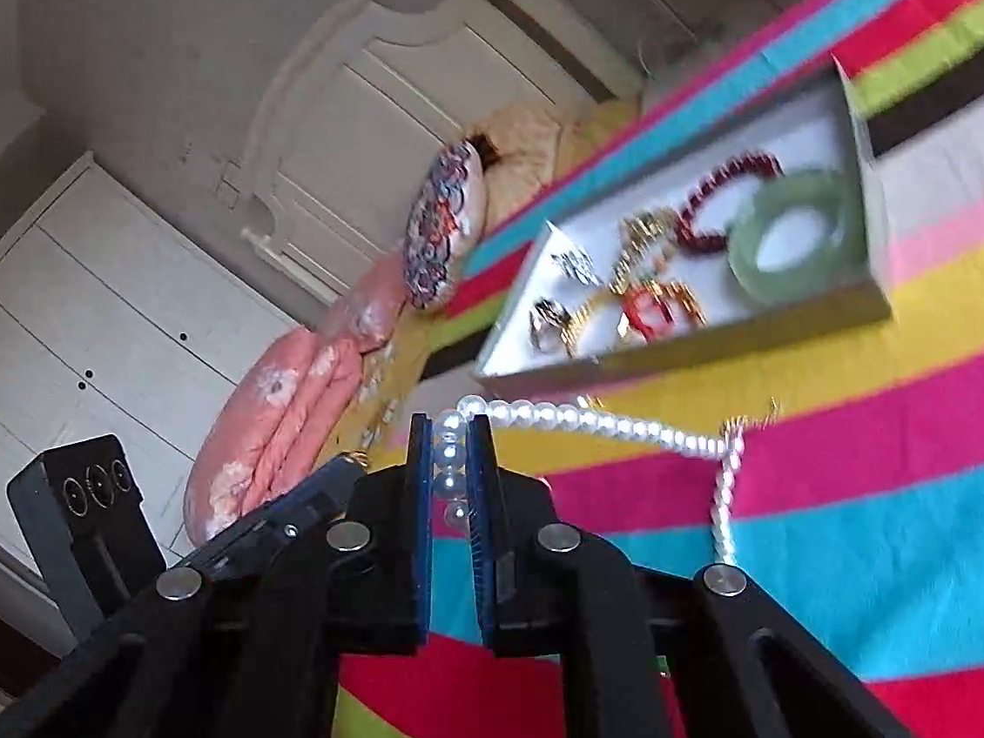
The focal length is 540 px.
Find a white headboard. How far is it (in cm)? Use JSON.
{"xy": [357, 111], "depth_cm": 142.9}
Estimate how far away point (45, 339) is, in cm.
186.1
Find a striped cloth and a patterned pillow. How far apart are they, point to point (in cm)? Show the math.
Striped cloth: pixel (870, 500), depth ≈ 13.0 cm
Patterned pillow: pixel (444, 222), depth ≈ 103.9 cm
Gap in the image plane ≈ 26.1 cm
Depth gap = 103.9 - 13.0 = 90.9 cm
Straight-line distance = sqrt(gap in the image plane^2 + depth gap^2) = sqrt(26.1^2 + 90.9^2) = 94.6 cm
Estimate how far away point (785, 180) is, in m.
0.233
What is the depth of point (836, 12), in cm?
29.2
